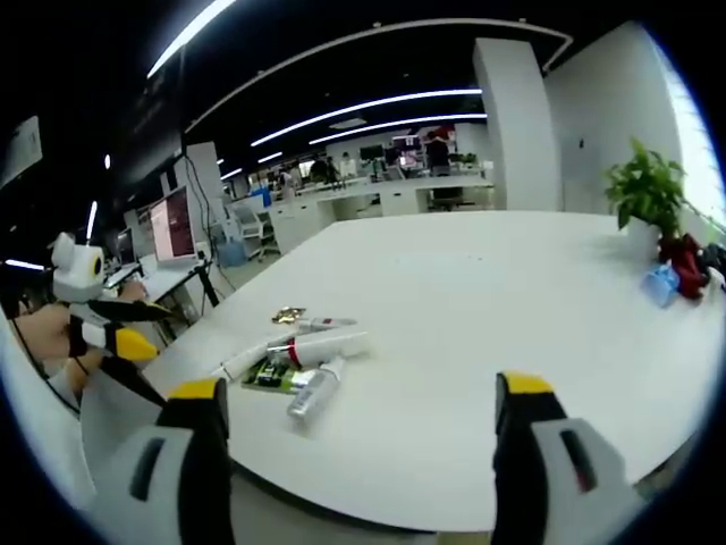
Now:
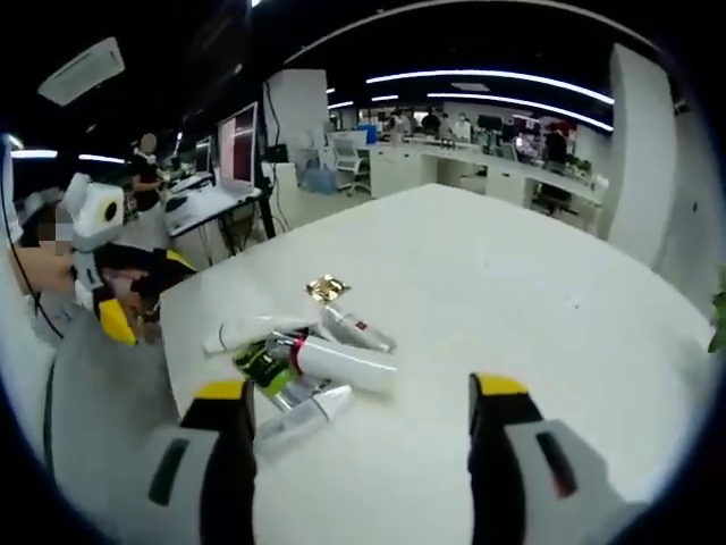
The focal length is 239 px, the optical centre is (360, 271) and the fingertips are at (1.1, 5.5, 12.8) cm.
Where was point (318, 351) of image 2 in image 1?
[309, 341]
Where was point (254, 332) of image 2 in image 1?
[251, 356]
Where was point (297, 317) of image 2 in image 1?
[277, 336]
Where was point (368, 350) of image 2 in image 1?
[341, 328]
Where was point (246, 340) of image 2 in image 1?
[247, 365]
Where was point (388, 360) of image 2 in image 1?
[358, 329]
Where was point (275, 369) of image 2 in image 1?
[279, 373]
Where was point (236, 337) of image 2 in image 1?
[238, 366]
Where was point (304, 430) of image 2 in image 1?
[324, 390]
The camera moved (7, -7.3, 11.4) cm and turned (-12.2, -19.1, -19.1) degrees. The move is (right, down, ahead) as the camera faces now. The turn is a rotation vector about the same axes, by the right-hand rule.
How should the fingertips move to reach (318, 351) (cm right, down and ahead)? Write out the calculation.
Match in image 1: (309, 341)
Lens distortion: small
Corrected for the turn = (309, 341) rotated by (12.2, 19.1, 19.1) degrees = (378, 281)
Disparity in y = 281 − 351 = -70 px
Pixels from centre = 281 − 271 = 10 px
Depth = (focal length × move down − pixels from centre × move ahead) / disparity = (239 × (-7.3) − 10 × 11.4) / (-70) = (-1744.7 − 114) / (-70) = -1858.7 / (-70) = 26.6 cm
Right of the camera ≈ -4.9 cm
Down from the camera ≈ 9.5 cm
From the fingertips = (right, down, depth) − fingertips = (-4.9, 9.5, 26.6) − (1.1, 5.5, 12.8) = (-6.0, 4.0, 13.8) cm
Between the fingers? no
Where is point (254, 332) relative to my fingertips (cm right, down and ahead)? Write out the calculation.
Match in image 1: (251, 356)
Lens distortion: too large to triangulate
Depth by eye ≈ 30.7 cm
Right of the camera ≈ -15.1 cm
Down from the camera ≈ 8.6 cm
From the fingertips = (right, down, depth) − fingertips = (-15.1, 8.6, 30.7) − (1.1, 5.5, 12.8) = (-16.2, 3.1, 17.9) cm
Between the fingers? no
